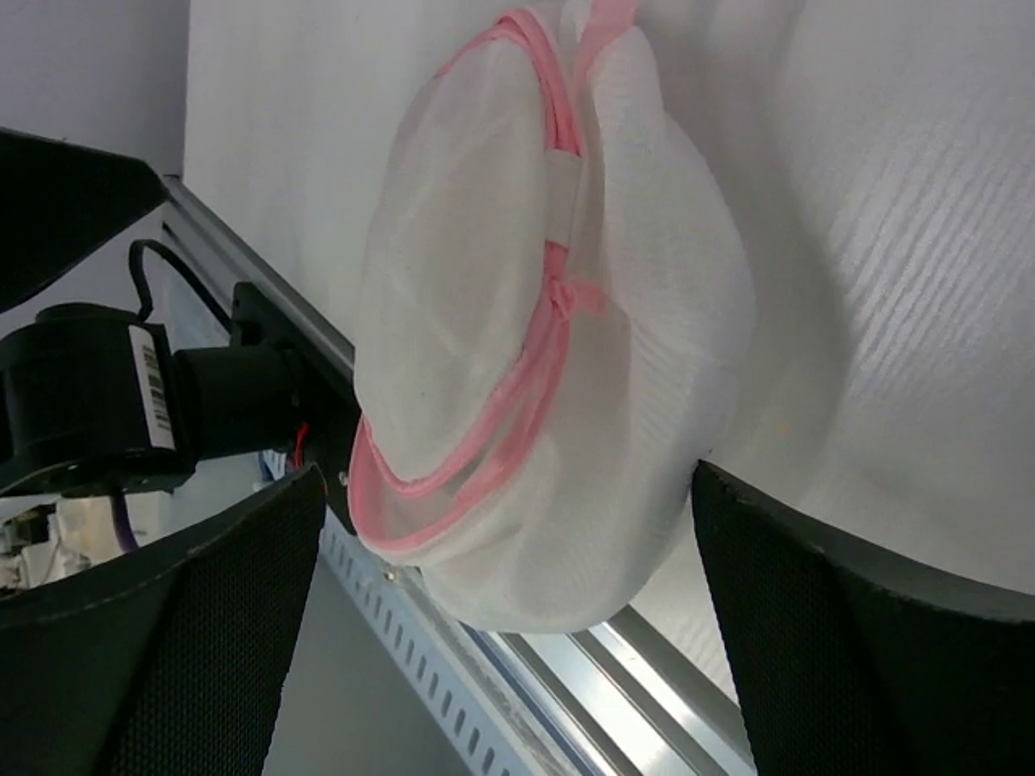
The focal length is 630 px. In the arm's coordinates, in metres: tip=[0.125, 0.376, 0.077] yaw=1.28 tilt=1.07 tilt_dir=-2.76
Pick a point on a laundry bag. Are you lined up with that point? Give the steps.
Laundry bag: at (555, 316)
Spot straight below the gripper: (555, 466)
Offset right in the image ~ -0.004 m
Offset up in the image ~ 0.038 m
Image right, in the arm's axes = (cos(yaw), sin(yaw)) = (cos(1.28), sin(1.28)) = (0.287, 0.958)
Image up, in the arm's axes = (-sin(yaw), cos(yaw)) = (-0.958, 0.287)
Move = offset right * image right + offset up * image up = -0.004 * (0.287, 0.958) + 0.038 * (-0.958, 0.287) = (-0.038, 0.007) m
Target = tip + move = (0.125, 0.376) + (-0.038, 0.007) = (0.087, 0.383) m
Distance to move = sqrt((-0.038)**2 + 0.007**2) = 0.039 m
Lined up (within 0.02 m)? 0.039 >= 0.02, so no
